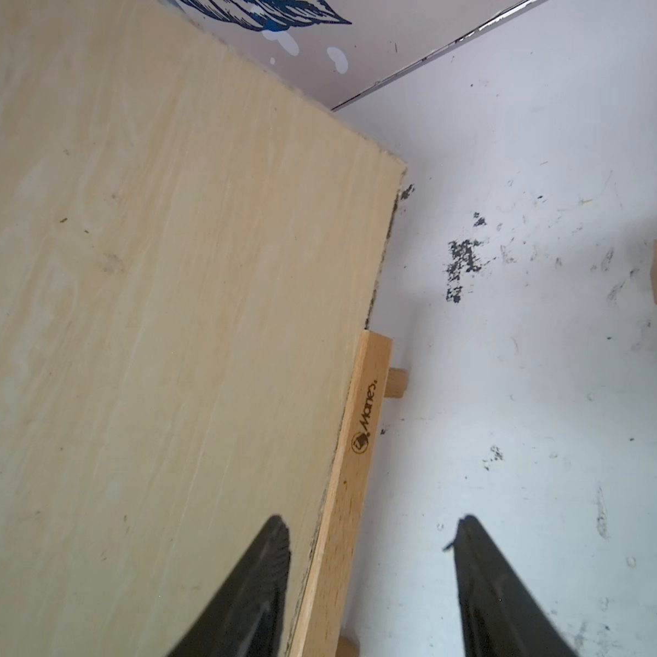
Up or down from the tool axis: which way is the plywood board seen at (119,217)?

up

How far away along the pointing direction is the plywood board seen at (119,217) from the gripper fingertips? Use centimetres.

10 centimetres

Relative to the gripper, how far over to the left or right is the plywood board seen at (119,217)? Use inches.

4 inches left

